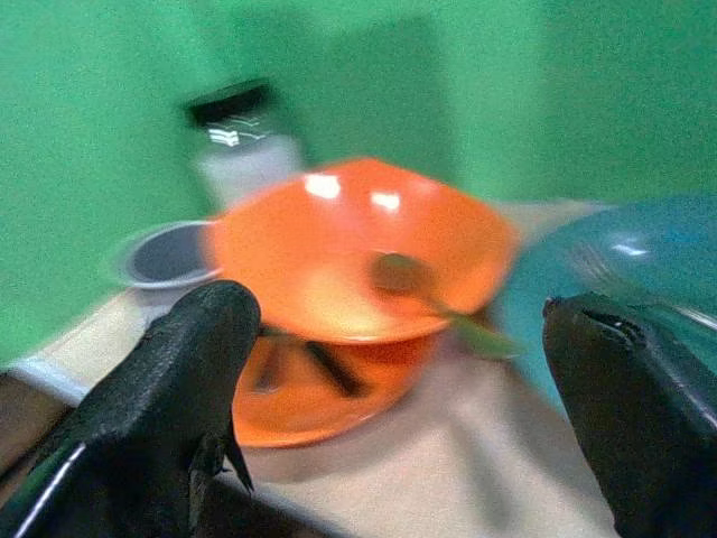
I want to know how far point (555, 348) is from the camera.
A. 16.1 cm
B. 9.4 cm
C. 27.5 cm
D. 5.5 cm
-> B. 9.4 cm
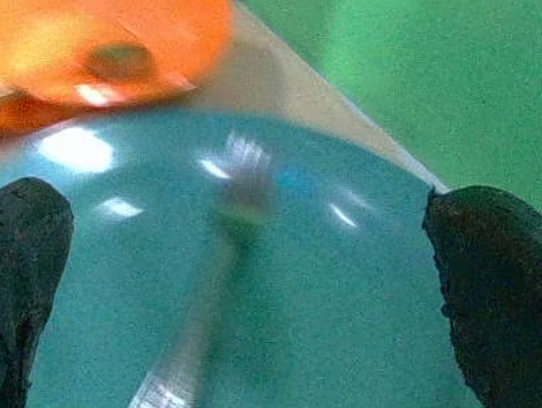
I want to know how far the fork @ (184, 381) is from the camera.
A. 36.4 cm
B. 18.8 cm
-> B. 18.8 cm
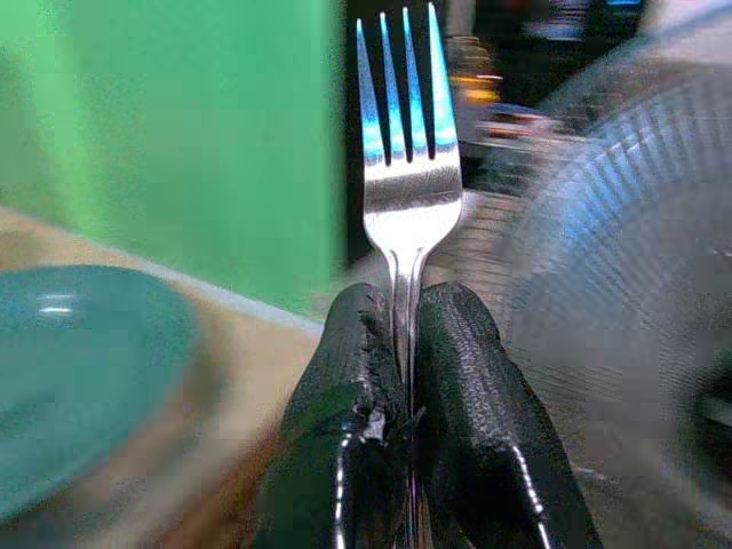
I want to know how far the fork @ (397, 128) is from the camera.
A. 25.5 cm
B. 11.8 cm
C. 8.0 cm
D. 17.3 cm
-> B. 11.8 cm
